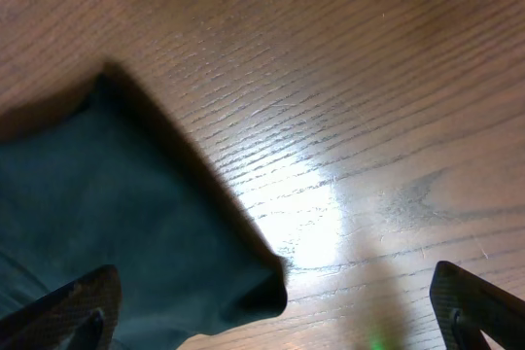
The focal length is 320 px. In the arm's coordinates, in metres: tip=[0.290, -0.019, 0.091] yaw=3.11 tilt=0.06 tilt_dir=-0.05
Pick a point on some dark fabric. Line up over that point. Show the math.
Dark fabric: pixel (83, 202)
Going straight down, the gripper lands at: (284, 160)
Gap right in the picture ≈ -0.135 m
Gap up in the picture ≈ -0.035 m
Picture right, in the arm's axes = (cos(yaw), sin(yaw)) = (cos(3.11), sin(3.11)) = (-1.000, 0.032)
Picture up, in the arm's axes = (-sin(yaw), cos(yaw)) = (-0.032, -1.000)
Move = gap right * picture right + gap up * picture up = -0.135 * (-1.000, 0.032) + (-0.035) * (-0.032, -1.000) = (0.136, 0.031) m
Target = tip + move = (0.290, -0.019) + (0.136, 0.031) = (0.426, 0.012) m
Distance to move = sqrt(0.136^2 + 0.031^2) = 0.139 m
Lined up to begin with (within 0.02 m)? 0.139 >= 0.02, so no
